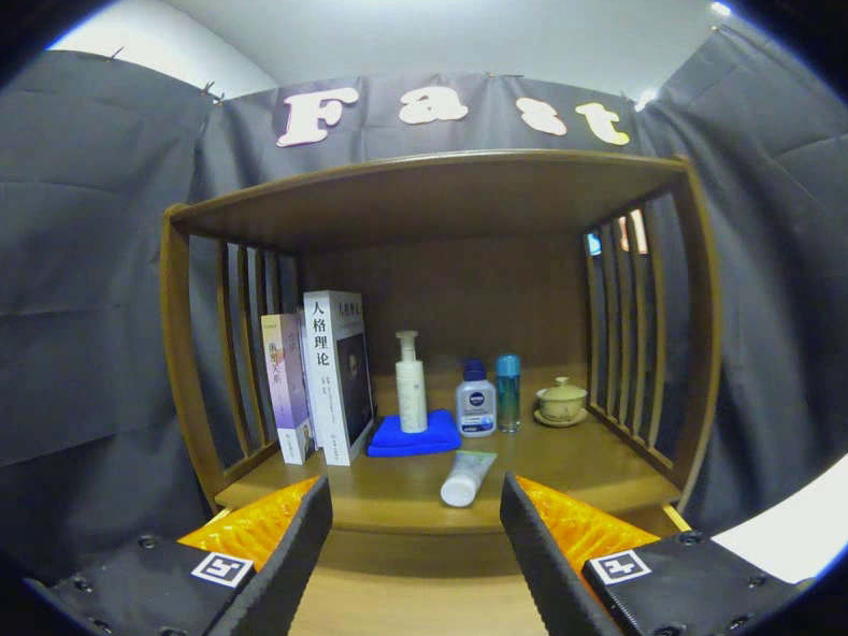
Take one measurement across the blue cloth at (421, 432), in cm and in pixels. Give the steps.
True span ≈ 12.7 cm
Edge pixels: (371, 439), (456, 428)
Apparent span = sqrt((456 - 371)^2 + (439 - 428)^2) = 86 px
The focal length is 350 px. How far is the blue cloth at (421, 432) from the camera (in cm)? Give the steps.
Distance from the camera = focal length * true span / apparent span = 350 * 12.7 / 86 = 51.7 cm
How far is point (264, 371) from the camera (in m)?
0.483
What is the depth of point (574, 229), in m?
0.519
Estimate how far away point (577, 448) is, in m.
0.435
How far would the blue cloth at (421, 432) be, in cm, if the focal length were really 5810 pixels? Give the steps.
Distance from the camera = focal length * true span / apparent span = 5810 * 12.7 / 86 = 858.0 cm
